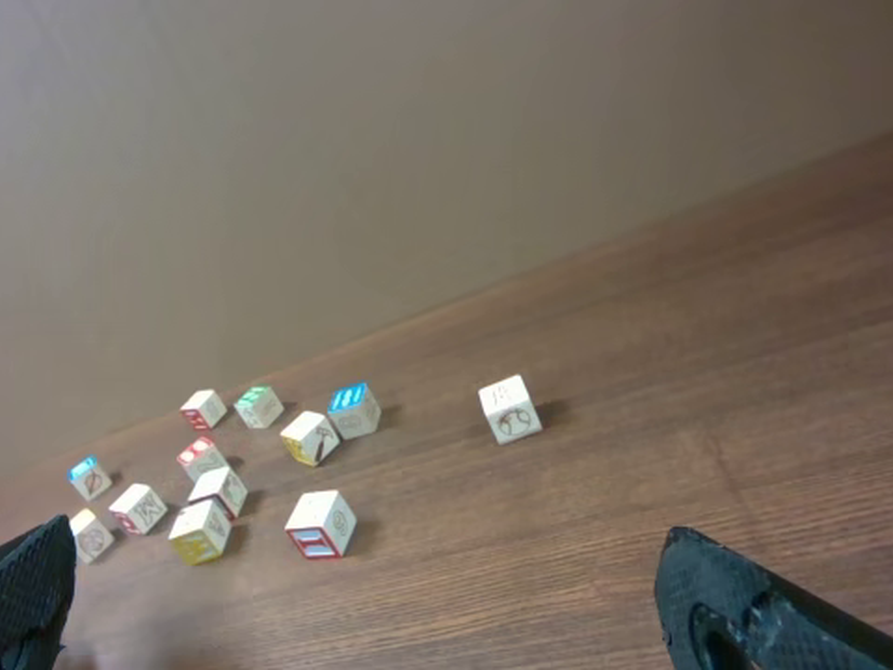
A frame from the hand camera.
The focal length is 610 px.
### is the blue-faced cube located at (354, 410) thinner than 7.5 cm across
Yes or no?
yes

### Is the yellow-faced cube located at (199, 531) more than 8 cm wide, edge to edge? Yes or no?
no

### Please tell me the depth of the cream cube located at (320, 527) as seen from the camera. [cm]
I'd estimate 36.5 cm.

### Check whether the width of the cream cube located at (320, 527) is under 1.9 cm. Yes or no?
no

### Work out how far the shell-and-W cube located at (257, 406) is from the camera's viewpoint. [cm]
It's about 56.9 cm away.

